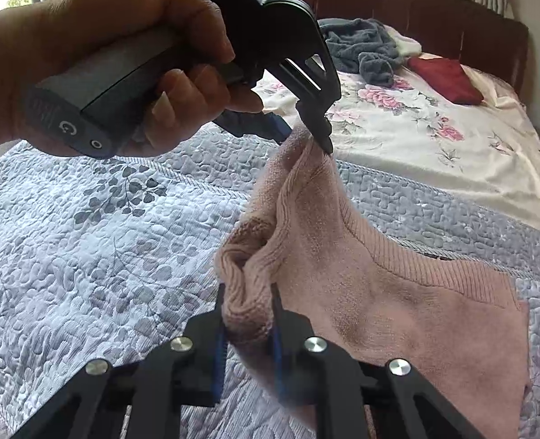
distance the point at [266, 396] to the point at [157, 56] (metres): 0.282
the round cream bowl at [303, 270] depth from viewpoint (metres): not in the image
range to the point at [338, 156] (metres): 0.528
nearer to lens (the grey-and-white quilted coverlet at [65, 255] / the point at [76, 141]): point at [76, 141]
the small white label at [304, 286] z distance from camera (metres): no small white label visible
